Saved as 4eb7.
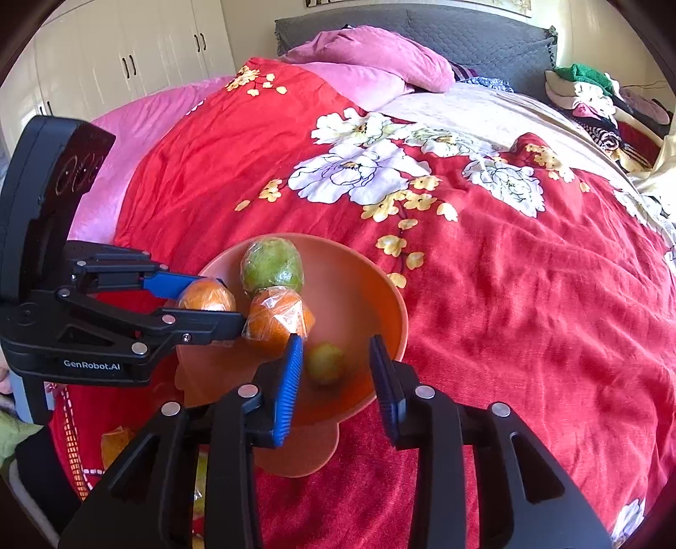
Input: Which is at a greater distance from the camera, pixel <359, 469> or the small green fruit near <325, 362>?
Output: The small green fruit near <325, 362>
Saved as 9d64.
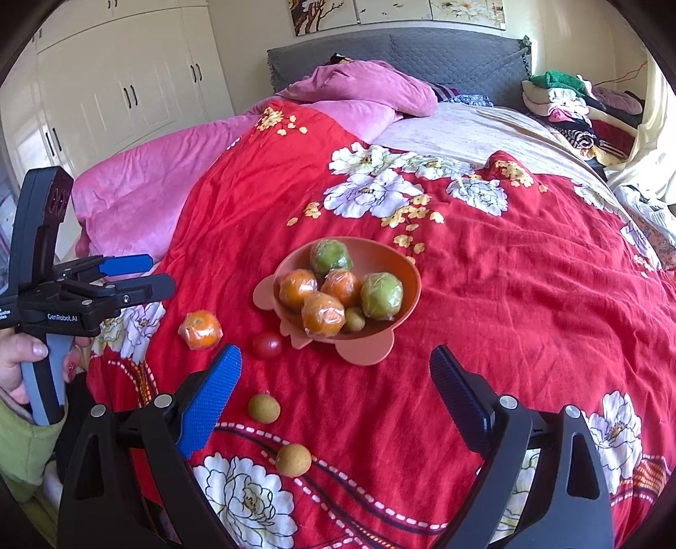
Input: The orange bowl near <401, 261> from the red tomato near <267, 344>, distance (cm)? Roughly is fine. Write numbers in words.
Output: Sixteen centimetres
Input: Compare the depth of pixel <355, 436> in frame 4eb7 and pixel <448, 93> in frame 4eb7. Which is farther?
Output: Pixel <448, 93> in frame 4eb7
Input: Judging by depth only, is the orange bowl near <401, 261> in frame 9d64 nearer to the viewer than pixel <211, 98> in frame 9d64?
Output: Yep
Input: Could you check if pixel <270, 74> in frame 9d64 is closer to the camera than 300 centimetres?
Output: Yep
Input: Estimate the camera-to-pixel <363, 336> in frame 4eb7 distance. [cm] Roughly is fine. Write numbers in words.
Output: Fifteen centimetres
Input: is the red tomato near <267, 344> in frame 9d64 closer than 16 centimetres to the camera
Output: Nope
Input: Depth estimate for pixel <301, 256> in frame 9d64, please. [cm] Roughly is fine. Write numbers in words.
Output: Thirty-one centimetres
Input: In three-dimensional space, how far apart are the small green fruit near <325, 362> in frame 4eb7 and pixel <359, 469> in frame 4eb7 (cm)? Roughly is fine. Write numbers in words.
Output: Six centimetres
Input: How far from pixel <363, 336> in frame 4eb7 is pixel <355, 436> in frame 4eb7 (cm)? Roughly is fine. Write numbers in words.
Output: Six centimetres
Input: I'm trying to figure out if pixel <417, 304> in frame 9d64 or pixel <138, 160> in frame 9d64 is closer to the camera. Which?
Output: Pixel <417, 304> in frame 9d64
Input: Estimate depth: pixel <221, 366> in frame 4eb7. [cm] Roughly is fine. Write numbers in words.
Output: Fifteen centimetres
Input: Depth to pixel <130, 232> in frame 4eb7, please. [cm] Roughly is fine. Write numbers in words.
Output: Twenty-nine centimetres
